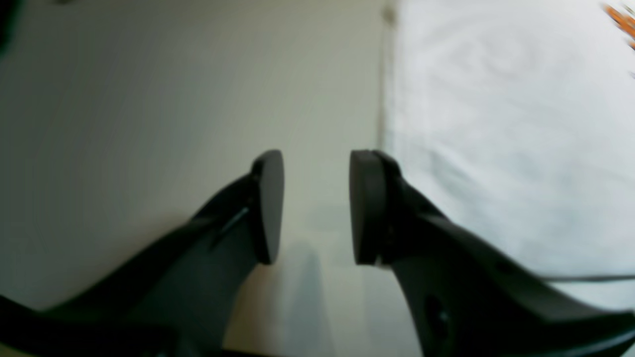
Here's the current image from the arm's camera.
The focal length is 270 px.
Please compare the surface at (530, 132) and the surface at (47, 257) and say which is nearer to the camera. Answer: The surface at (47, 257).
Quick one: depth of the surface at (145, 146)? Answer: 220 millimetres.
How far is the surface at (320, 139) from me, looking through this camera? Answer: 222 millimetres.
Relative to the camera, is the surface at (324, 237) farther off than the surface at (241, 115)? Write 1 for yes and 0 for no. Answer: 0
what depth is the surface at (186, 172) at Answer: 207 millimetres.
